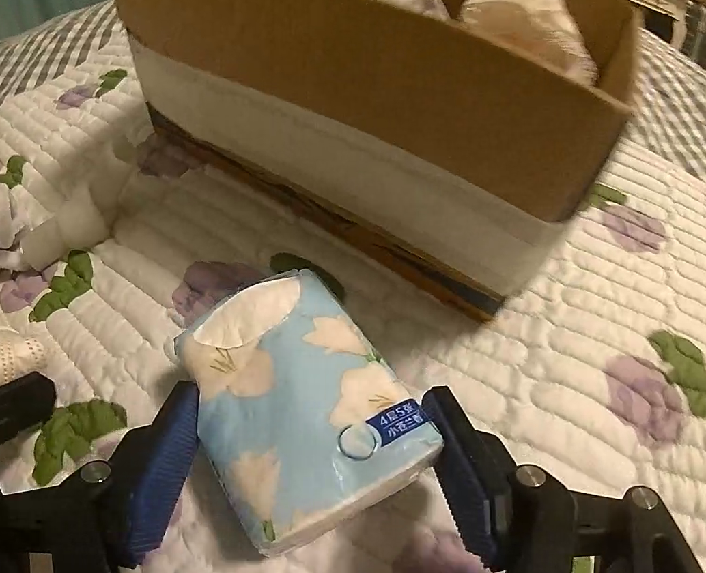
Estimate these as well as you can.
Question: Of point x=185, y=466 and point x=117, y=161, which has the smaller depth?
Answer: point x=185, y=466

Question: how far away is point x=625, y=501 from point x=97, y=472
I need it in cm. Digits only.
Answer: 11.0

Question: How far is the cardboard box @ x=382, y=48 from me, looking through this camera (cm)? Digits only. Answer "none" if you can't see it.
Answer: 9.8

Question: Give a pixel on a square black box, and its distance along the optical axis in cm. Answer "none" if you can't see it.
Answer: none

